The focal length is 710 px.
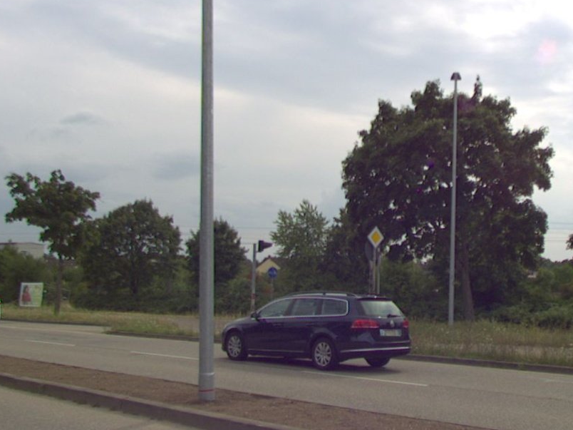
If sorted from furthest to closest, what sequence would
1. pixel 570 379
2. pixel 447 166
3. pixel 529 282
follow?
1. pixel 529 282
2. pixel 447 166
3. pixel 570 379

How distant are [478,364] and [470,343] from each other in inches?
35.4

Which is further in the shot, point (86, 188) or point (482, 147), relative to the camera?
point (86, 188)

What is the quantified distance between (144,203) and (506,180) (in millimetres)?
51845

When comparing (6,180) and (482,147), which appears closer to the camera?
(482,147)

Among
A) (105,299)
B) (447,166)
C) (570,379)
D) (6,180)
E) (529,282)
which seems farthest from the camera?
(105,299)

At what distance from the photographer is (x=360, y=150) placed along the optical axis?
3307 centimetres

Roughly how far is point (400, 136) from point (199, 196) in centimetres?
2324

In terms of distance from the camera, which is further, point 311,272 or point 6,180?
point 311,272

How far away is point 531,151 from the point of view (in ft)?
96.2

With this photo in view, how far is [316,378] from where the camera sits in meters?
11.2

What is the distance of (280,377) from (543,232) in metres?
22.6

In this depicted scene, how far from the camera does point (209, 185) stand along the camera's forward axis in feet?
27.6

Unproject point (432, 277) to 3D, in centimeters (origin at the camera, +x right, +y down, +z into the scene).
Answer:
(1478, 605, 7019)

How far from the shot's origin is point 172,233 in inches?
3065

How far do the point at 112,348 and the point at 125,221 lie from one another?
59.6 meters

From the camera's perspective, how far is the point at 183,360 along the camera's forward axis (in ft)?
46.3

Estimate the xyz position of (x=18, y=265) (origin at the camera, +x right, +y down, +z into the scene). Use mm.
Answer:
(-28014, 5322, 78181)

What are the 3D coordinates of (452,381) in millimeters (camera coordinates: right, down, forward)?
(2717, 2619, 11208)

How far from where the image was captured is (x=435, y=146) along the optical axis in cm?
3094

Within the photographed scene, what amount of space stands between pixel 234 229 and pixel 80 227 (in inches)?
1491

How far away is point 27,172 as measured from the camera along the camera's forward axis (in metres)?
42.3

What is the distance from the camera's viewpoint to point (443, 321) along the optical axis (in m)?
13.1
